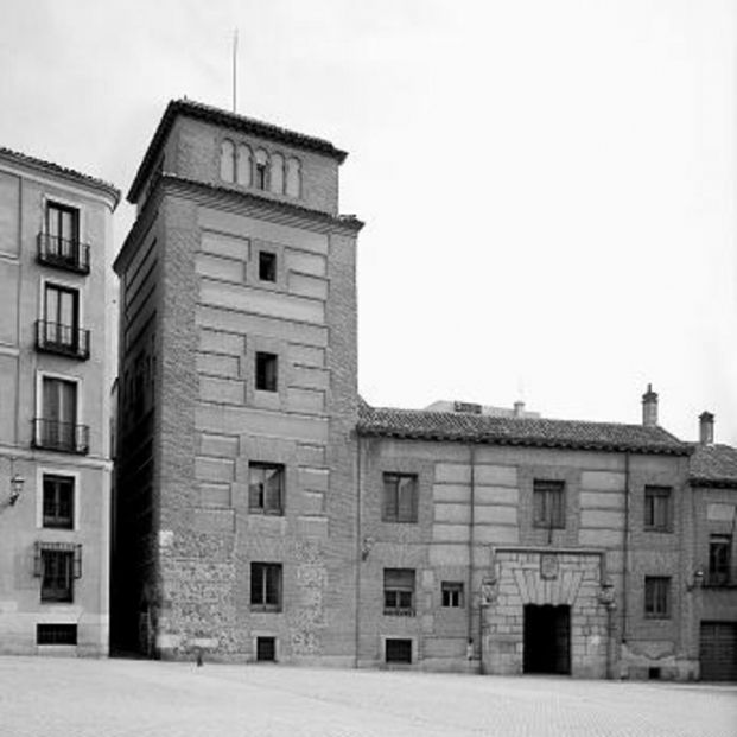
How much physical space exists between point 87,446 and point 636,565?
18.8m

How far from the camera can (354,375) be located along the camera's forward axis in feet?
133

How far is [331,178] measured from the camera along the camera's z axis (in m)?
41.2

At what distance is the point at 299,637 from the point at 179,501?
5.57 m

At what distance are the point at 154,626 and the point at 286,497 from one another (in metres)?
5.48

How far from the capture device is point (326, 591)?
3897cm

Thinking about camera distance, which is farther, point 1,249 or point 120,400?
point 120,400

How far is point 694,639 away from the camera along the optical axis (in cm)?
4306

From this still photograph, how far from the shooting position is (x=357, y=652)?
39125 millimetres

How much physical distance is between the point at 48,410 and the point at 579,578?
18090 mm

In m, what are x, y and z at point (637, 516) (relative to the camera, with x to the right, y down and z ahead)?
(9.10, 5.01, 43.00)

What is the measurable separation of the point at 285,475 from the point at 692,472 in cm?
1512

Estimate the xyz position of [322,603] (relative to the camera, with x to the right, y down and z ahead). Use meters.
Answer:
(-1.41, 7.17, 38.84)

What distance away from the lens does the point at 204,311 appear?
3822cm

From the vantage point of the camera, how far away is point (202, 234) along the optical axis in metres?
38.4

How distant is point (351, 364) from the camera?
40500mm

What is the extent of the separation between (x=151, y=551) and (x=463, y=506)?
10224mm

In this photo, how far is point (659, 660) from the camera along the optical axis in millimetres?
42406

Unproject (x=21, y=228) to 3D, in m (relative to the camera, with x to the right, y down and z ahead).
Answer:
(-9.76, -3.94, 35.84)

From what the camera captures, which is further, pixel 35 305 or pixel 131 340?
pixel 131 340
